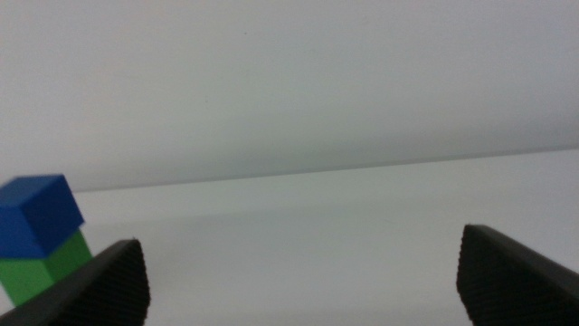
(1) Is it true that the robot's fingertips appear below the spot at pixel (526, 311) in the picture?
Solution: No.
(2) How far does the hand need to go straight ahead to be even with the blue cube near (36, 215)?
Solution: That'd be 18.3 cm.
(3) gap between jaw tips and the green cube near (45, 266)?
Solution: Something like 29.1 cm.
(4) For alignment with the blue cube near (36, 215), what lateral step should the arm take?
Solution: 20.3 cm left or so.
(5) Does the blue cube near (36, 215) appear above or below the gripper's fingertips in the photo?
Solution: In the photo, the blue cube near (36, 215) is above the gripper's fingertips.
